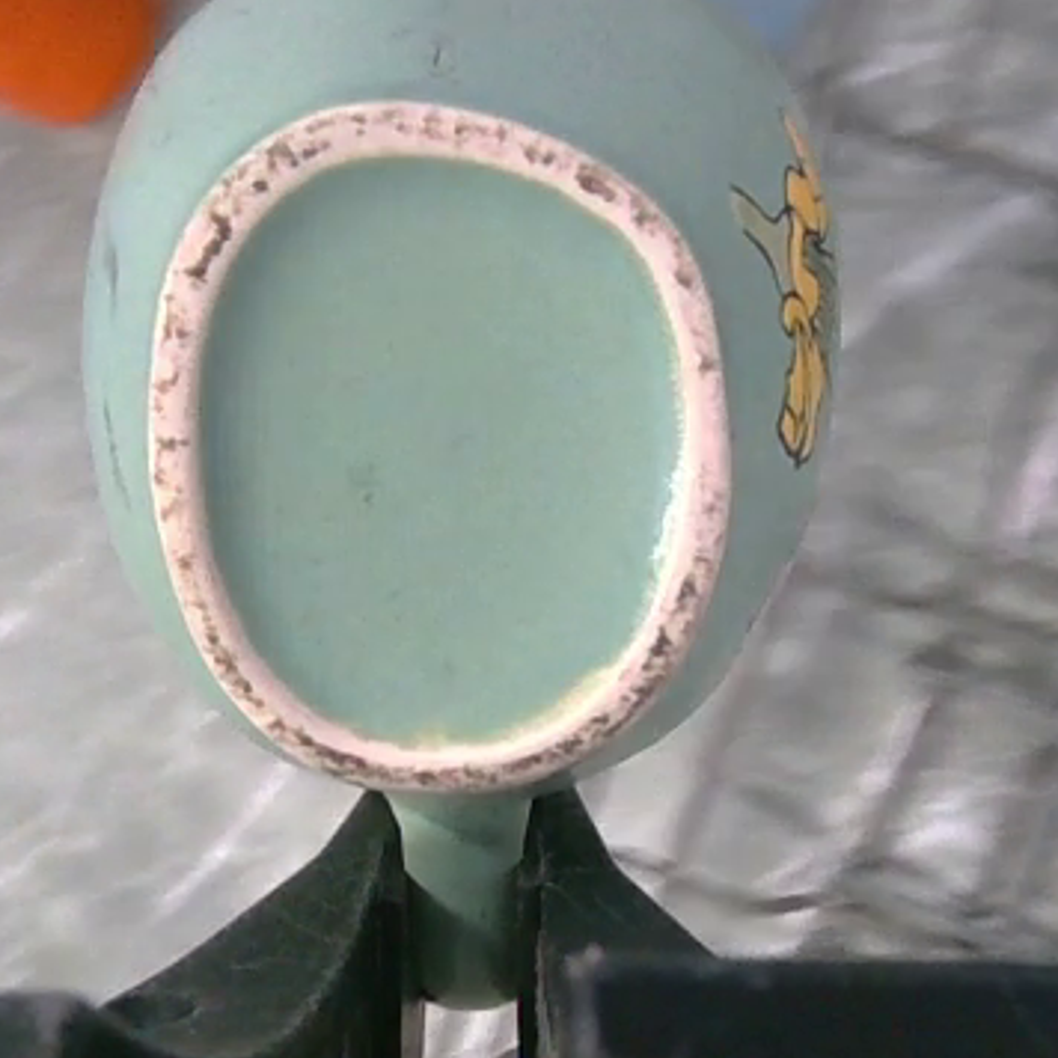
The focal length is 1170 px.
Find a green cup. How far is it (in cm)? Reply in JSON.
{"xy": [462, 313], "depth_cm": 8.2}
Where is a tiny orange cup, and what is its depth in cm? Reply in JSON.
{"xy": [46, 31], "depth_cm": 38.1}
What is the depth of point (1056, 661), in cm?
29.0
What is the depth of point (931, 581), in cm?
30.3
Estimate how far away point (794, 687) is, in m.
0.320
